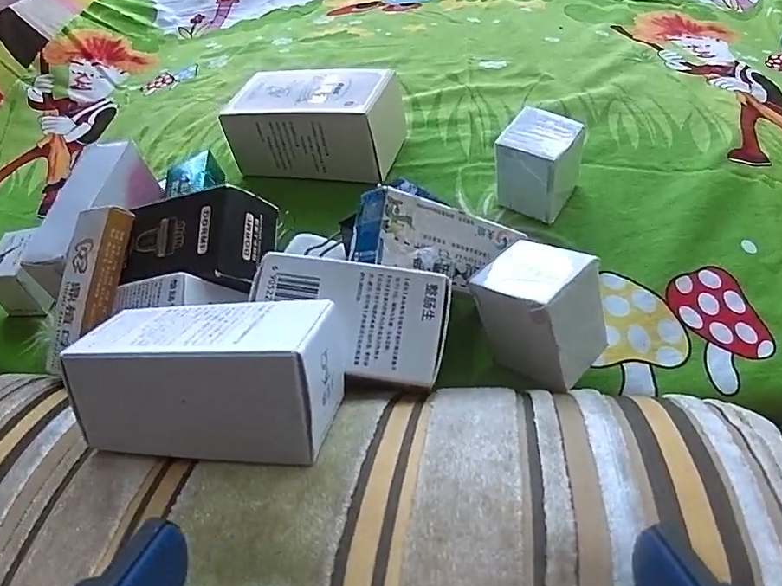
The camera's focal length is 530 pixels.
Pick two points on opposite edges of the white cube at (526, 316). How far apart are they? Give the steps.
Real size ≈ 4.9 cm
Endpoints: (482, 321), (602, 310)
Apparent size = sqrt((602 - 482)^2 + (321 - 310)^2) = 121 px
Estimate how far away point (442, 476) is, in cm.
13.7
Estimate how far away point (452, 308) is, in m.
0.245
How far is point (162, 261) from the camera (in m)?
0.207
